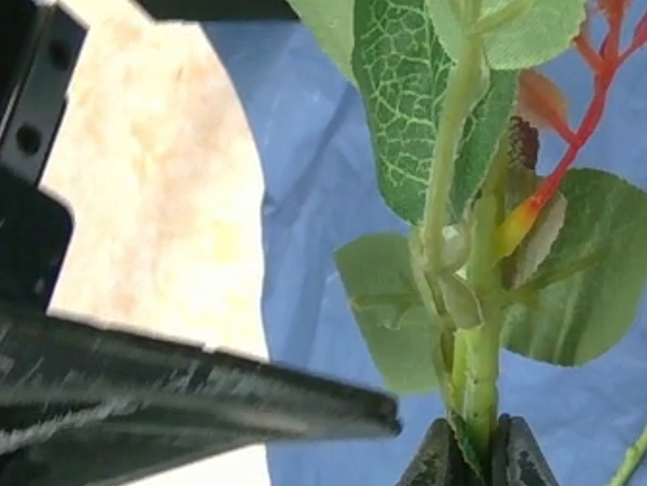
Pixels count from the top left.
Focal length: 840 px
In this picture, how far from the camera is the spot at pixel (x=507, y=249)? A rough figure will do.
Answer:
0.12 m
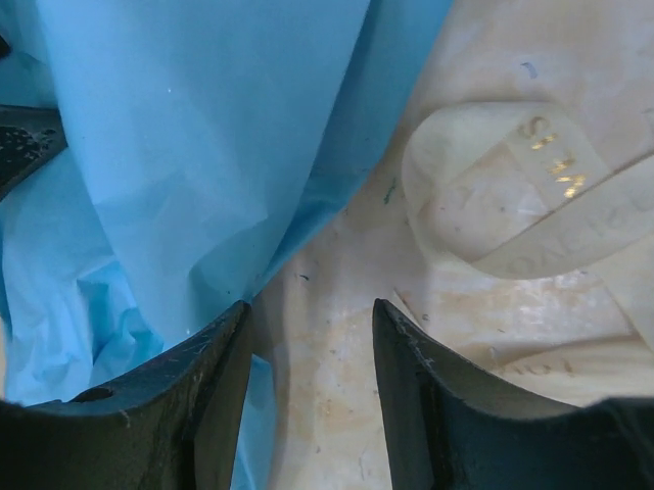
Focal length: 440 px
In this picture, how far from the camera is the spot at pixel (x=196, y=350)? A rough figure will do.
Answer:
0.10 m
